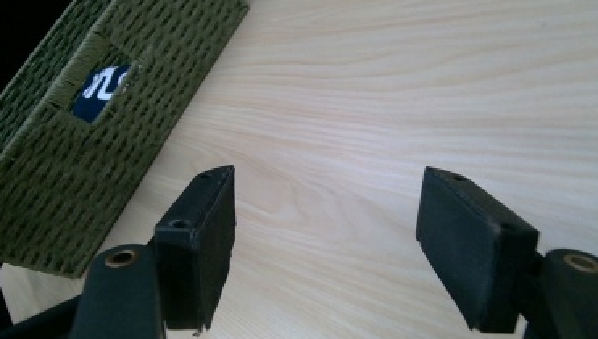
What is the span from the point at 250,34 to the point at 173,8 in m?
0.089

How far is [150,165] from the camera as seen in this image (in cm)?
39.6

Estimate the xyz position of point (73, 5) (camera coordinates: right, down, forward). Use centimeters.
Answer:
(-34.4, -24.9, 52.0)

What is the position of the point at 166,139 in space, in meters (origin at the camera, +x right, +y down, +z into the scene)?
(-0.154, -0.035, 0.404)

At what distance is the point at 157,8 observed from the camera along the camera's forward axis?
0.369 metres

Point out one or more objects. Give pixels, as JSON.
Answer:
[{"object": "garment", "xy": [103, 87]}]

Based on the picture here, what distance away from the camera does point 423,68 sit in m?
0.240

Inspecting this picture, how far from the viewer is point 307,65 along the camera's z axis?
0.317 m

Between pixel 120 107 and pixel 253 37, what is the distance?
0.542ft

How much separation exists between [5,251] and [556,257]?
411 millimetres

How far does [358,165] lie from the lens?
0.234 meters

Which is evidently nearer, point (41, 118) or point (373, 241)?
point (373, 241)

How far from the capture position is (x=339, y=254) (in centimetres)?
21.2

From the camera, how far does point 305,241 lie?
0.754ft

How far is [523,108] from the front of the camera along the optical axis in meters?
0.189

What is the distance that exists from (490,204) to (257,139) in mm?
247

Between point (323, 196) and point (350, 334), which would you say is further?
point (323, 196)

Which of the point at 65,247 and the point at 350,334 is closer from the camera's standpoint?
the point at 350,334
